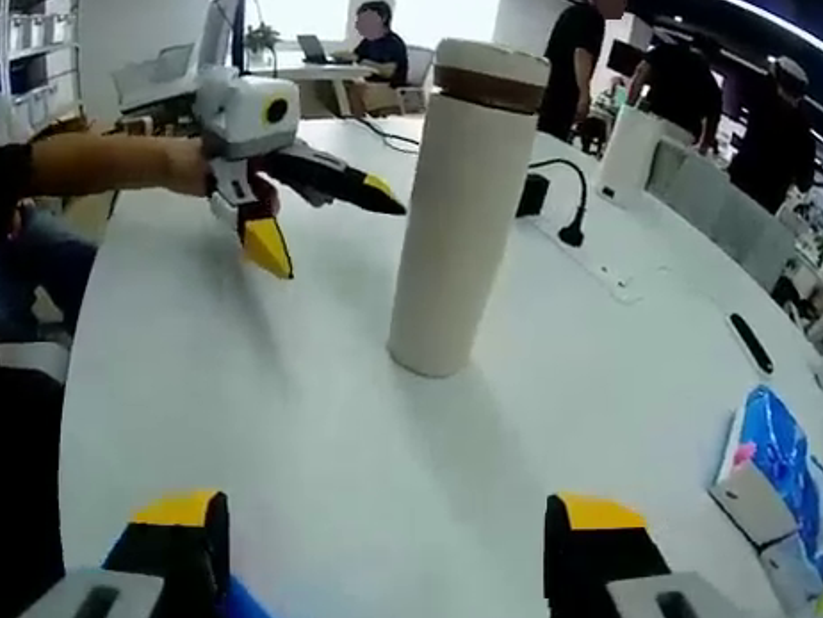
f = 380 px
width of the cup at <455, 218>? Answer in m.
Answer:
0.060
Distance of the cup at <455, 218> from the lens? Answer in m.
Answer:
0.195
